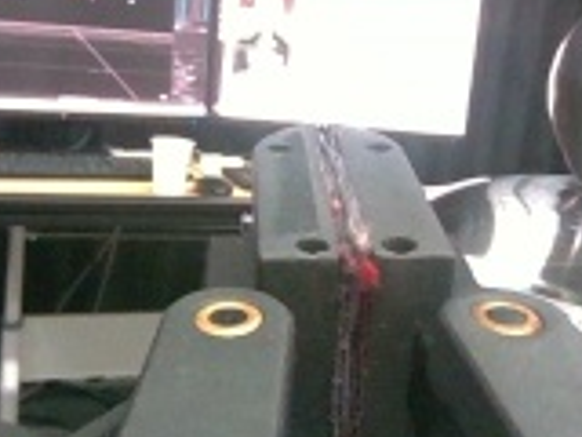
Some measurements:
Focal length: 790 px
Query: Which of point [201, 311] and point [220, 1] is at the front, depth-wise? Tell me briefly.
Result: Between point [201, 311] and point [220, 1], the lens is nearest to point [201, 311].
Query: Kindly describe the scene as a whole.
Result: A dark grey mechanical gripper fills the foreground, its two jaws meeting along a seam that has a red patch. Behind it are a pale cup and bright screens. A shiny, reflective surface is visible on the right, and the image is somewhat blurry.
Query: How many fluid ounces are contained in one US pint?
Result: 16 fluid ounces
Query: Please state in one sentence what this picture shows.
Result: The picture shows a close view of dark gripper jaws pressed together, with a pale cup and bright screens in the background.
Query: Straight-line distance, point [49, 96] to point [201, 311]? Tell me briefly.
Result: Going straight from point [49, 96] to point [201, 311] covers 1.52 m.
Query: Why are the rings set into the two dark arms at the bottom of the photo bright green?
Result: The rings are not green; they are a gold or brass colour.
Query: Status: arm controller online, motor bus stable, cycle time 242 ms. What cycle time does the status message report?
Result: 242 ms
